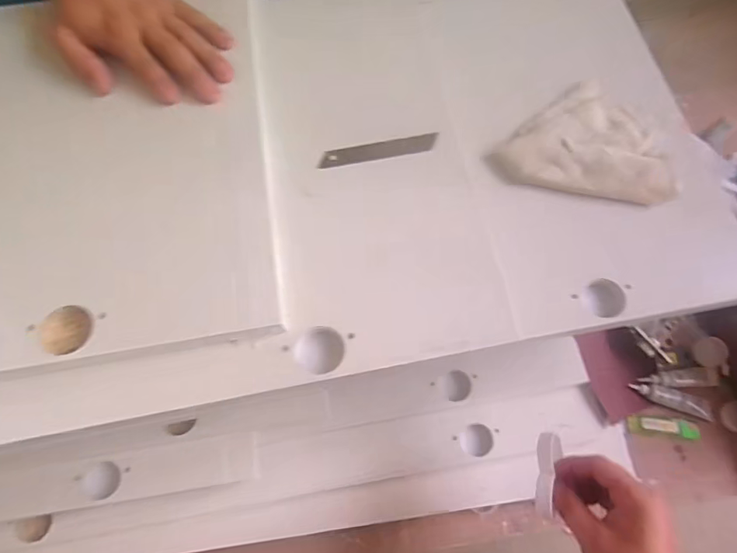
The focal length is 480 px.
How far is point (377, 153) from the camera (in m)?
0.418
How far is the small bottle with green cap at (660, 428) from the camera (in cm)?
58.9
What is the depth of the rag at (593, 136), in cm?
45.3
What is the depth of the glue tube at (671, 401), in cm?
59.6
